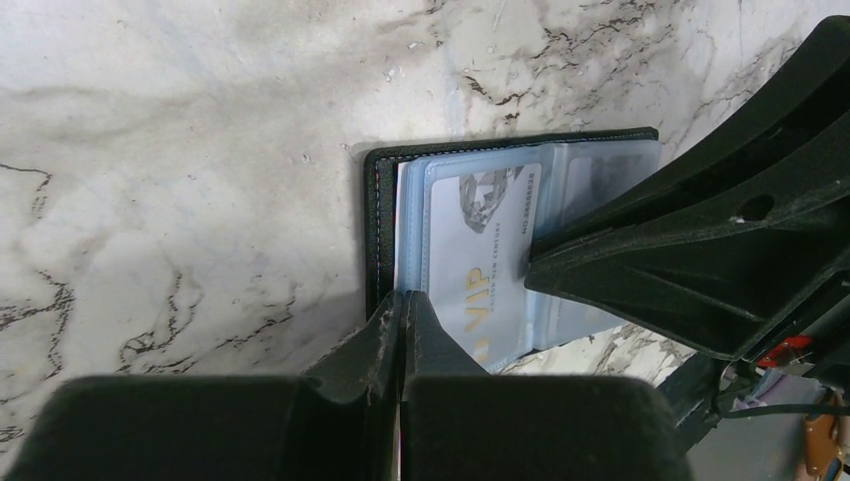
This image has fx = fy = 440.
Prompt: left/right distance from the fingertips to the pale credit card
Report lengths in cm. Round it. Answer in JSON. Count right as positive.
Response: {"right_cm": 3}

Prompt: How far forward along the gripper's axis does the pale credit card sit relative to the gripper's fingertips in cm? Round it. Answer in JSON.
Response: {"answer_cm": 3}

